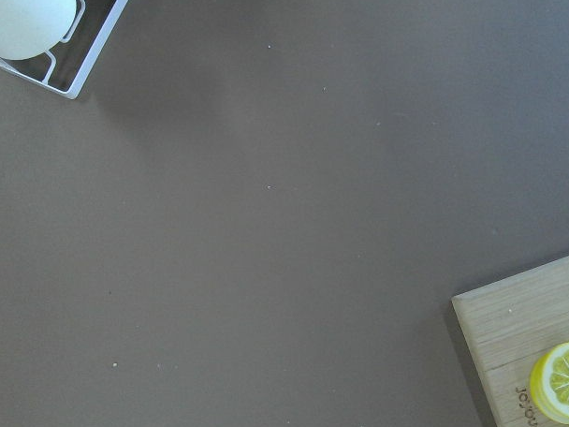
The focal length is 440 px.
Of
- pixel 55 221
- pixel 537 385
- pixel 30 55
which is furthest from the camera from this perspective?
pixel 55 221

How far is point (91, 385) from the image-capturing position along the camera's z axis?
37.2 centimetres

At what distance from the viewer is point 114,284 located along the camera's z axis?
0.383m

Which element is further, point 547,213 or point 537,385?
point 547,213

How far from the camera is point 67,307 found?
1.247 ft

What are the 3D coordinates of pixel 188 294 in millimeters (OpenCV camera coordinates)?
(-85, 71, 383)

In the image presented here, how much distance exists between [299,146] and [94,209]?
19.4 cm

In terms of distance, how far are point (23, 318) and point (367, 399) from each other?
1.006ft

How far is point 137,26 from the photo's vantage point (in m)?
0.416

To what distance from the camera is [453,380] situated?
0.378 meters

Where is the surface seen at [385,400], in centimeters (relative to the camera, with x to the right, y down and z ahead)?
(8.7, 16.1, 37.5)

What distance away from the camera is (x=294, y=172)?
40.0cm

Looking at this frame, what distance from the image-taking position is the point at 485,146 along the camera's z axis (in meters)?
0.406

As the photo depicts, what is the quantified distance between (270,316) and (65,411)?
191 millimetres

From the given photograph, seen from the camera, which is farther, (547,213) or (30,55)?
(547,213)

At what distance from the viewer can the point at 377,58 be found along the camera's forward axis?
0.416 metres

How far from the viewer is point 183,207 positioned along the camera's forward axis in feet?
1.292

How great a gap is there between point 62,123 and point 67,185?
60 millimetres

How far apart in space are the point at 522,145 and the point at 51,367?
1.534ft

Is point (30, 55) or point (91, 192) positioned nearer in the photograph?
point (30, 55)

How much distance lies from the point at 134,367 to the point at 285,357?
0.131m

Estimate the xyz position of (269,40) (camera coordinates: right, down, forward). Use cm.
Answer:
(-1.4, -16.5, 41.7)

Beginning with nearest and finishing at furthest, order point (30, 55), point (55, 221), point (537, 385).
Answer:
point (30, 55), point (537, 385), point (55, 221)
